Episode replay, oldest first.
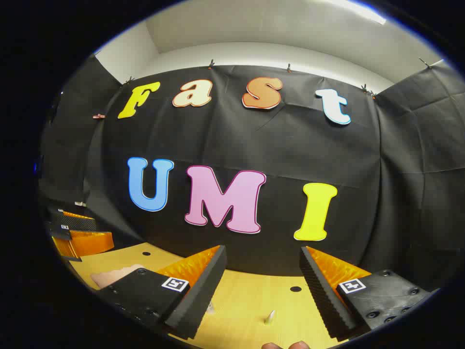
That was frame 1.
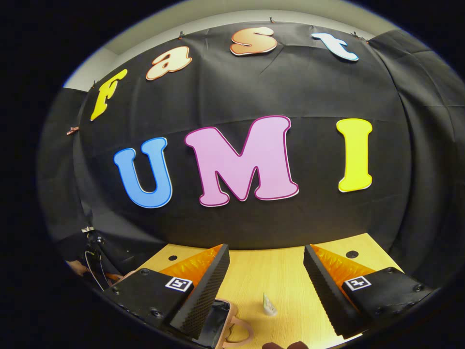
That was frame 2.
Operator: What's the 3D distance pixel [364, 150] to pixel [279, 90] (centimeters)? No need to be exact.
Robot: Straight-line distance, pixel [364, 150] to pixel [279, 90]: 41 cm.
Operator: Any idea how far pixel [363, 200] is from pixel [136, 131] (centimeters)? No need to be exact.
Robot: Pixel [136, 131] lies at a distance from pixel [363, 200] of about 102 cm.
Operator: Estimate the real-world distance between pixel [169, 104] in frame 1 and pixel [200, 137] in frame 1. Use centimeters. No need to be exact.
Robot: Going straight from pixel [169, 104] in frame 1 to pixel [200, 137] in frame 1 covers 36 cm.
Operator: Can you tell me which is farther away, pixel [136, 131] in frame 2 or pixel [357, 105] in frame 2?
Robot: Given pixel [136, 131] in frame 2 and pixel [357, 105] in frame 2, the farther one from the lens is pixel [136, 131] in frame 2.
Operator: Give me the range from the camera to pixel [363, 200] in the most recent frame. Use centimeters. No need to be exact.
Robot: In camera coordinates, pixel [363, 200] in the most recent frame has a depth of 44 cm.
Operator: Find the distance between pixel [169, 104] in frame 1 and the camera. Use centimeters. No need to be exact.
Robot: The z-distance from the camera to pixel [169, 104] in frame 1 is 78 cm.
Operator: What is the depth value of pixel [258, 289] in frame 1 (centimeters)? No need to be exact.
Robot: Along the camera's viewing axis, pixel [258, 289] in frame 1 is 52 cm out.
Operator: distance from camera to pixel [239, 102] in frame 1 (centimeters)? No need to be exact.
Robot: Looking through the camera, pixel [239, 102] in frame 1 is about 73 cm away.
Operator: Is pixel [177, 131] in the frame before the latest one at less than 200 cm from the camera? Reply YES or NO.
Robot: YES
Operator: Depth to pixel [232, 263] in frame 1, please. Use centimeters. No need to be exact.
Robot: Pixel [232, 263] in frame 1 has a depth from the camera of 69 cm.
